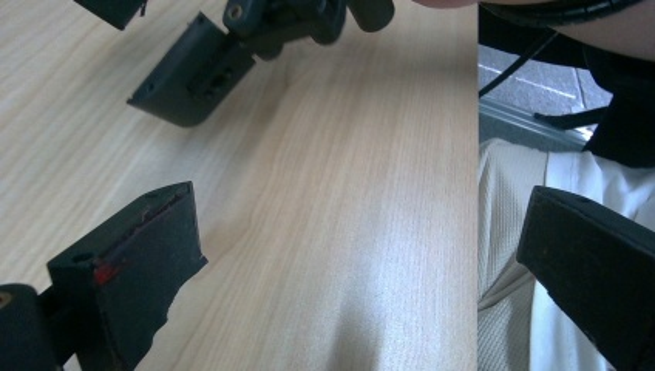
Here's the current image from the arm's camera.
Of the spot at column 325, row 39 and the spot at column 127, row 238, is the latter farther from the camera?
no
What depth would a depth sensor at the camera report for the spot at column 482, row 163? Tell me briefly.
That's 9.8 inches.
Is it the case that the spot at column 490, row 158 is closer to the camera than the spot at column 215, row 45?
no
ok so the spot at column 288, row 285 and the spot at column 348, row 28, which one is further away from the camera in this shot
Tell me briefly.
I'd go with the spot at column 348, row 28.
distance the spot at column 215, row 45 and the spot at column 482, row 163
Tell me briefly.
Just about 8.2 inches.
distance the spot at column 348, row 28 and the spot at column 490, row 158
Tell me briefly.
Around 5.8 inches, point to point.
